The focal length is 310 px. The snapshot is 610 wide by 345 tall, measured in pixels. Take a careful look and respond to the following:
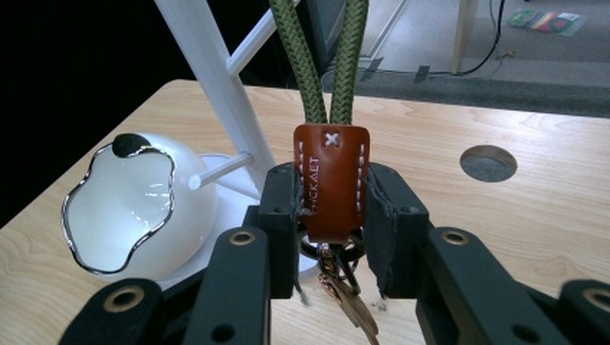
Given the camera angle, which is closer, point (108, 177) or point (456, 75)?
point (108, 177)

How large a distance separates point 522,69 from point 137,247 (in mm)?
1602

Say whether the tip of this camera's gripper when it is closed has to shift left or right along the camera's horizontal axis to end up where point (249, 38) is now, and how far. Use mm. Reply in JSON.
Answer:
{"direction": "left", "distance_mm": 34}

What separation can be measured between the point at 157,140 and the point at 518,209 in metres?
0.32

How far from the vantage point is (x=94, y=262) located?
261 mm

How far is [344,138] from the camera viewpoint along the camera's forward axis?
0.284 ft

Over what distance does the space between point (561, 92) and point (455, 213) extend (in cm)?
130.2

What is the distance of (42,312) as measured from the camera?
31.7cm

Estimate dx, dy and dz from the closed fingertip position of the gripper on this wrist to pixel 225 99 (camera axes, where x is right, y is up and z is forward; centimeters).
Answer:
(-5.0, 4.4, 4.8)

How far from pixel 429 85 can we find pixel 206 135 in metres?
1.23

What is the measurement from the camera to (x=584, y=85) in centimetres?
119.5

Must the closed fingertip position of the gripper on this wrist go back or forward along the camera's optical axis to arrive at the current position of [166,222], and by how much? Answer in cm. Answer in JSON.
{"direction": "forward", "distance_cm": 12.6}

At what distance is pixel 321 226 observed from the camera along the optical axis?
0.09m

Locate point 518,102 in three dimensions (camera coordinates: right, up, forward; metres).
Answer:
(0.835, 0.271, 1.210)

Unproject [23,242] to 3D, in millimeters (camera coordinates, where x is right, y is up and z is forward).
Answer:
(-357, -89, 395)

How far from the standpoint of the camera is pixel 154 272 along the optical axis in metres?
0.25

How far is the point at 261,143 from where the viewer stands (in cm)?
18.8

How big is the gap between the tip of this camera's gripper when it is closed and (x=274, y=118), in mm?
339

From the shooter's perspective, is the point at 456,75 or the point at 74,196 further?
the point at 456,75

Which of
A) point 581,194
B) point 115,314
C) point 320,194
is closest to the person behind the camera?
point 115,314

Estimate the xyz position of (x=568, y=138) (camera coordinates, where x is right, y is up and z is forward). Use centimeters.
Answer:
(25.8, 3.3, 30.3)

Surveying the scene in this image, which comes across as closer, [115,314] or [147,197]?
[115,314]

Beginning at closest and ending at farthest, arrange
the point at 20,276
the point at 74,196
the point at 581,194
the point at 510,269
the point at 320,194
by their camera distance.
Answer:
the point at 320,194
the point at 510,269
the point at 581,194
the point at 74,196
the point at 20,276

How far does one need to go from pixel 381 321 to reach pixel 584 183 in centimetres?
21.4

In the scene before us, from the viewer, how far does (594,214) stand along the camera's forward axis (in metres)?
0.25

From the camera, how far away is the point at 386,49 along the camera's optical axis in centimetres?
167.0

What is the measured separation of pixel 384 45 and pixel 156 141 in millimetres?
1684
